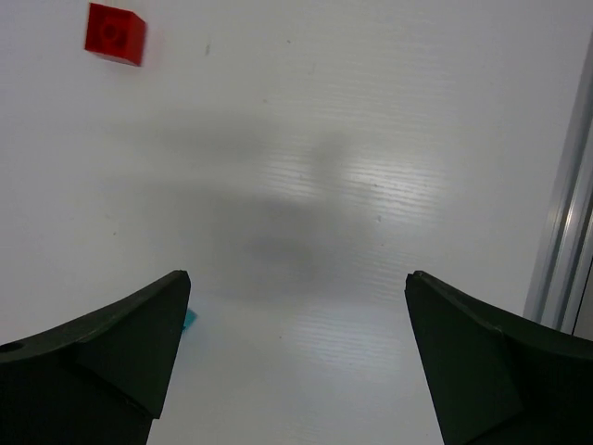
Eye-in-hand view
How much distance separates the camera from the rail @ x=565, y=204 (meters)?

0.271 meters from the camera.

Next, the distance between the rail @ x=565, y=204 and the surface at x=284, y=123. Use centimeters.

I get 21.9 centimeters.

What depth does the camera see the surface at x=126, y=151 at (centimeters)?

Its depth is about 28.3 centimeters.

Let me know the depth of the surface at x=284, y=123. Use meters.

About 0.273 meters from the camera.

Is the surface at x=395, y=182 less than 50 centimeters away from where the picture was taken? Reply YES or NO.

YES

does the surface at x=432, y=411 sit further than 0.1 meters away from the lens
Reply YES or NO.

YES

